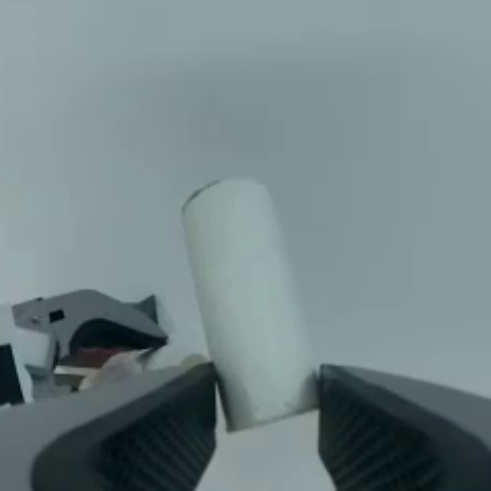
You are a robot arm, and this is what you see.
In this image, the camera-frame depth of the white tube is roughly 11.3 centimetres.
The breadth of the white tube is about 3.8 centimetres.
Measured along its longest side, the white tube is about 9.3 centimetres.
